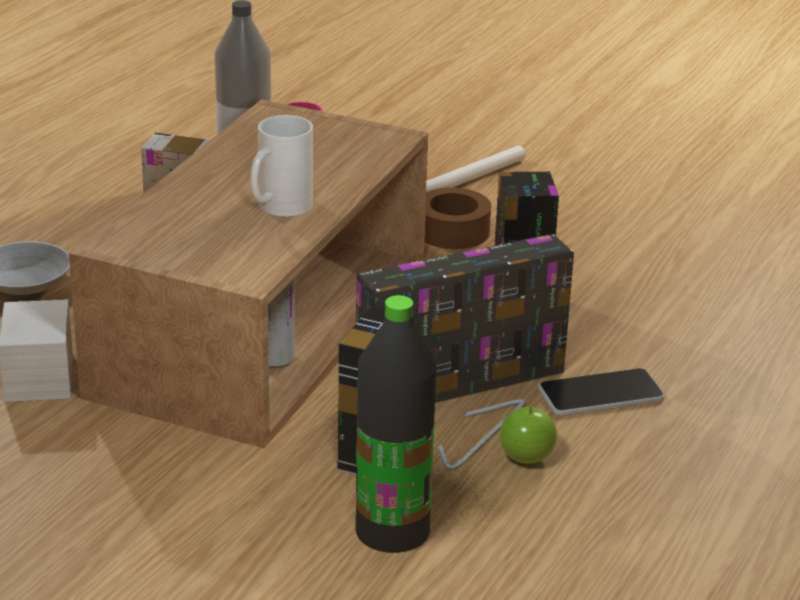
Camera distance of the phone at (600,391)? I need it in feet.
8 feet
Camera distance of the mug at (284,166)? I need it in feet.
7 feet
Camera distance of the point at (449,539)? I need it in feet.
7 feet
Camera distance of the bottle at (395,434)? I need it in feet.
6 feet
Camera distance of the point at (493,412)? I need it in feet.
7 feet
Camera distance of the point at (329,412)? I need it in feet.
7 feet
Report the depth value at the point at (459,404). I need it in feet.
8 feet
